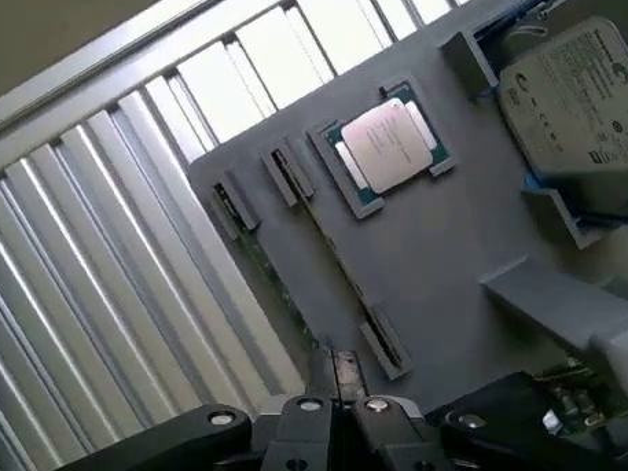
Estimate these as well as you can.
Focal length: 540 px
Say whether pixel x=511, y=73 sits closer to the lens than the ram seen at x=293, y=279 does.
yes
What is the depth value of pixel x=171, y=25? Roughly is fine.
31 centimeters
What's the range from the camera to pixel x=132, y=132? Roughly is fine.
32 centimeters
How far away does pixel x=131, y=4 sit from the point where this was shot? Roughly is fine.
106 centimeters
Could you check which is nearer to the camera, pixel x=432, y=330 or pixel x=59, y=51?
pixel x=432, y=330
distance camera pixel x=212, y=113
Roughly is fine.
31 centimeters
Compute the norm of the vector from pixel x=432, y=330 to the ram seen at x=293, y=279. Roughly is fine.
9 centimeters
